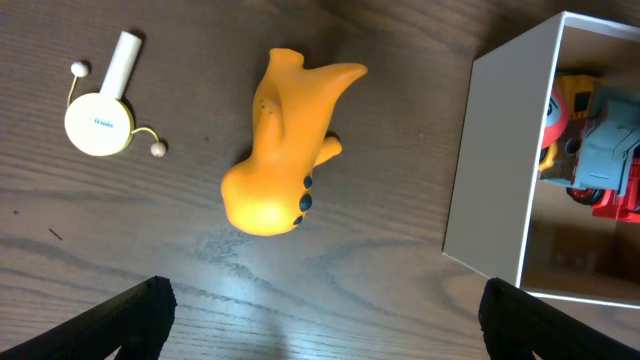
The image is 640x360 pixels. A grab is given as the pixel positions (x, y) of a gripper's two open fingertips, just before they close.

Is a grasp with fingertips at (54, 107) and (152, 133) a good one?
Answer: Yes

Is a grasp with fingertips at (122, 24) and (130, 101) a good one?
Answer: No

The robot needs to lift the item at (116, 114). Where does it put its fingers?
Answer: [[102, 68], [137, 95]]

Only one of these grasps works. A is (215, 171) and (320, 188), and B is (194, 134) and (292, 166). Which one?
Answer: A

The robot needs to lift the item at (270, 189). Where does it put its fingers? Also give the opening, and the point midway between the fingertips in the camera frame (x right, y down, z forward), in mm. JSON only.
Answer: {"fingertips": [[231, 115], [339, 154]], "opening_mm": 84, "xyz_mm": [-26, -33, 240]}

